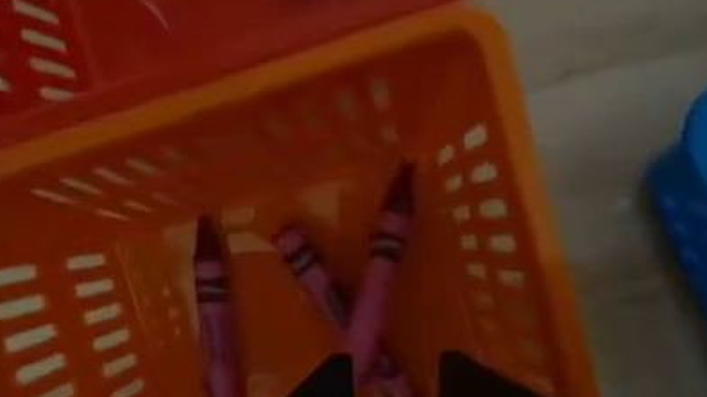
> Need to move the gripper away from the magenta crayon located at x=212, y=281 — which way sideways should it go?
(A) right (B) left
A
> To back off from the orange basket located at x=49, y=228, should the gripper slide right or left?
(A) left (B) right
B
